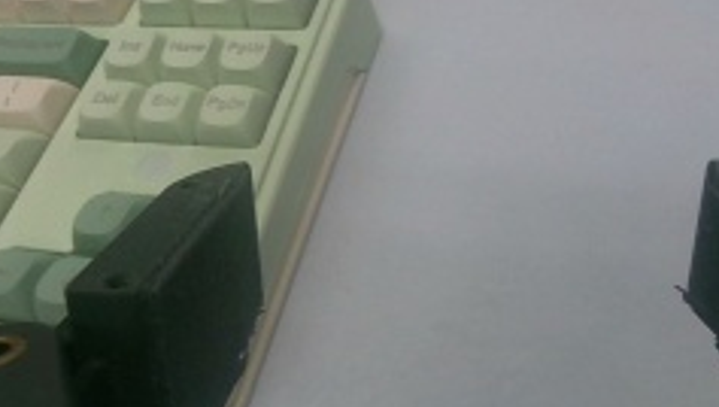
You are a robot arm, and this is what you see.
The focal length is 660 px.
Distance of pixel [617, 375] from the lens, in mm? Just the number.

151

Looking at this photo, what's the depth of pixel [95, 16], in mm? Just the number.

225

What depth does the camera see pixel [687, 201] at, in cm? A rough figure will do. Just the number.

18

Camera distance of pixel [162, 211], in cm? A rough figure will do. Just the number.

9

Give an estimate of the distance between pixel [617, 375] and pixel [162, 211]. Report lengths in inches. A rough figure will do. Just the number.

4

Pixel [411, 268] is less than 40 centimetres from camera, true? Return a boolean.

true

